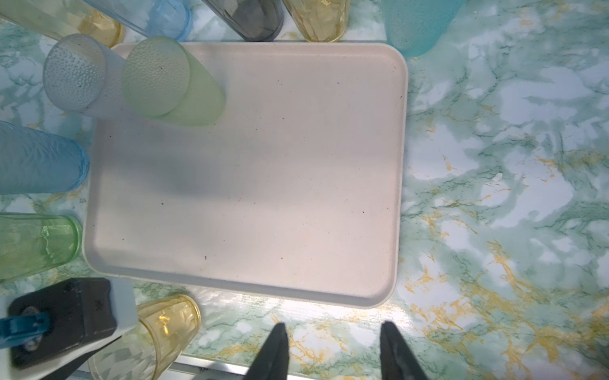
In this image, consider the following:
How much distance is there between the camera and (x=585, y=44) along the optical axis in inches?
9.81

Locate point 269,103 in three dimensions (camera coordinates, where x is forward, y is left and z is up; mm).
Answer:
(325, 39, 98)

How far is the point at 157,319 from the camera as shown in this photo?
0.929 feet

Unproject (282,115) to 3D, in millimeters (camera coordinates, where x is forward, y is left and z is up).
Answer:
(321, 24, 83)

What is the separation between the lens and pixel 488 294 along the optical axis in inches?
10.50

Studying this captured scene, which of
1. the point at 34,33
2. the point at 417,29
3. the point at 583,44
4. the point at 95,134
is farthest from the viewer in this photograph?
the point at 34,33

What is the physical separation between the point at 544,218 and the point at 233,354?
0.37m

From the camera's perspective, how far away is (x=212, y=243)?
1.109ft

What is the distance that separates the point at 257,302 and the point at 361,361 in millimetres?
130

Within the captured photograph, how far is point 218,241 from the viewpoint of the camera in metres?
0.34

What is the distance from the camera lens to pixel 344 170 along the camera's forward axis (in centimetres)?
30.2

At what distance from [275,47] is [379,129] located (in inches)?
5.97

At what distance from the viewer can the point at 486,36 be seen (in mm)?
272

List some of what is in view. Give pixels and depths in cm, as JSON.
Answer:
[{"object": "tray", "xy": [259, 158], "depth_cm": 32.6}]

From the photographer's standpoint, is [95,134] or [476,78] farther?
[95,134]

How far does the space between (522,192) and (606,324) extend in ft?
0.47

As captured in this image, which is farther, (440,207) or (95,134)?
(95,134)

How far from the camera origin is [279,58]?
32.4 centimetres
